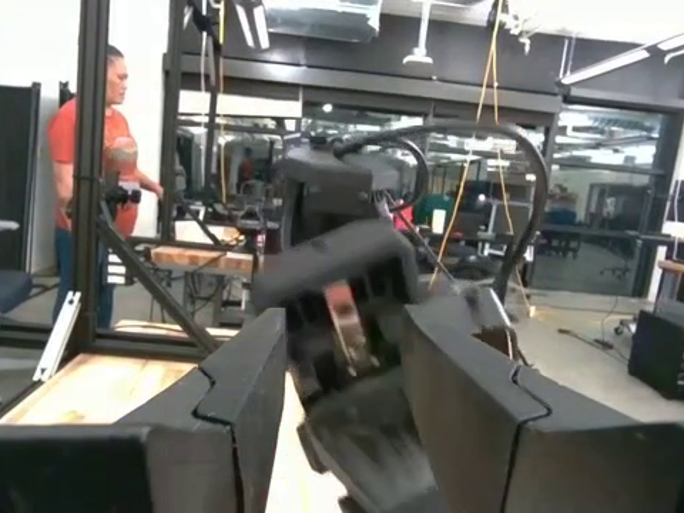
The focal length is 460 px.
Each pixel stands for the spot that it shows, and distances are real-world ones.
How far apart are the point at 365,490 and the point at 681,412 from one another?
3.558m

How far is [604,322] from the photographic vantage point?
4691 millimetres

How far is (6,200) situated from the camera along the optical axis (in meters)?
3.040

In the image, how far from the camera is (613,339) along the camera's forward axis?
4171mm

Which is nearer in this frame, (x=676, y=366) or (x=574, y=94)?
(x=676, y=366)

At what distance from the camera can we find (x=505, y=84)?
4795 mm

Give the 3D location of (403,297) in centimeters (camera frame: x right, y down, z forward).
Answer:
(2.3, 1.5, 18.1)

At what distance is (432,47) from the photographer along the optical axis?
15.409 feet

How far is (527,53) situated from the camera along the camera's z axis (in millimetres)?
4742

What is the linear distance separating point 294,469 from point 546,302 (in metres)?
5.220

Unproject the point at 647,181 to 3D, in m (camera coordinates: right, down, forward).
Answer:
(3.226, -0.795, 5.135)

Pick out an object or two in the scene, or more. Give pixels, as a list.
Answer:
- orange shirt (117,130)

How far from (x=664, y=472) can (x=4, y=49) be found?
160.51 inches

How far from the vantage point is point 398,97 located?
15.709 ft

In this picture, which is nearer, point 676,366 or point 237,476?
point 237,476

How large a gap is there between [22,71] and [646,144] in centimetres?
580.9

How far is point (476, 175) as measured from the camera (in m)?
4.942

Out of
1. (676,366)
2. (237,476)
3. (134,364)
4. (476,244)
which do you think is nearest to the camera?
(237,476)
